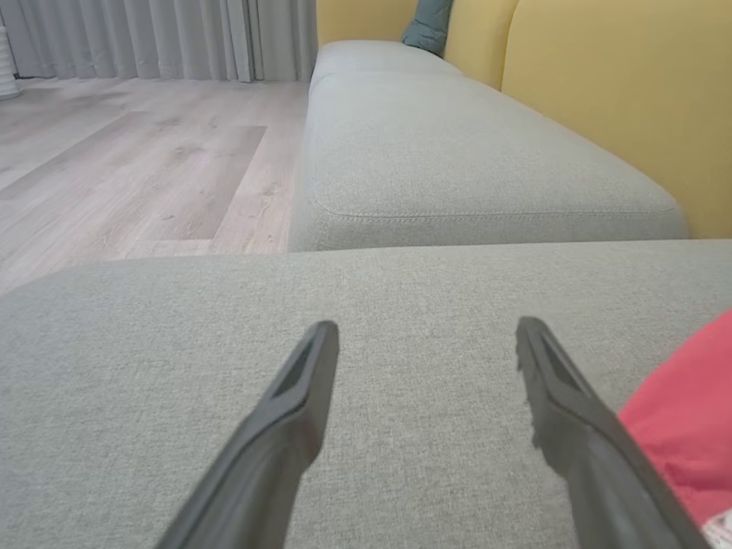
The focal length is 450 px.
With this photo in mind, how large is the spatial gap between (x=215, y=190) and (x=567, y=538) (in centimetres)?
155.3

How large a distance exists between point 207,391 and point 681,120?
779 millimetres

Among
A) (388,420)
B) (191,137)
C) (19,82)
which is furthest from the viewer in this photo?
(19,82)

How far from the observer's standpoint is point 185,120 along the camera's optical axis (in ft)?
7.827

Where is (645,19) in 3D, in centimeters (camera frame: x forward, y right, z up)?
(75.7, 49.8, 45.9)

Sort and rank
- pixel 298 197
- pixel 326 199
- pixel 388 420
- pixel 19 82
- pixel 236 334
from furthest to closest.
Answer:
pixel 19 82 > pixel 298 197 > pixel 326 199 > pixel 236 334 > pixel 388 420

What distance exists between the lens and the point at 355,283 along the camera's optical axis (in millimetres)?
344

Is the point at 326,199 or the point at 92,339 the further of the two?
the point at 326,199

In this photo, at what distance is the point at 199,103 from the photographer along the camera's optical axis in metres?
2.749

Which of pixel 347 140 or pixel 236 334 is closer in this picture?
pixel 236 334

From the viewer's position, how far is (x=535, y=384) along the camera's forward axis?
86mm

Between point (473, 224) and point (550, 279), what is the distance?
23.6 cm

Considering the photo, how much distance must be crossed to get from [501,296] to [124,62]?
12.815 ft

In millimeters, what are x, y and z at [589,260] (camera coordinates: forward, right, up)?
(372, 193, 13)

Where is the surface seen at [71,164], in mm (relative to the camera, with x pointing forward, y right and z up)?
(1784, -1069, 403)

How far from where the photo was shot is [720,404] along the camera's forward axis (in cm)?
15.2

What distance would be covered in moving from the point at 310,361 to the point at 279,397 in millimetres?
10

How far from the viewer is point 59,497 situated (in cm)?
20.0

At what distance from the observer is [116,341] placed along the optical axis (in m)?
0.295

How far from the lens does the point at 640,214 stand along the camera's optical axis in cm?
58.1

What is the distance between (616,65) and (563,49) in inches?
10.26

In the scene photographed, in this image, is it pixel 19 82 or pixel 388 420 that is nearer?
pixel 388 420

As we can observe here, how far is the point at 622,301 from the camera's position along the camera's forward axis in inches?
11.92
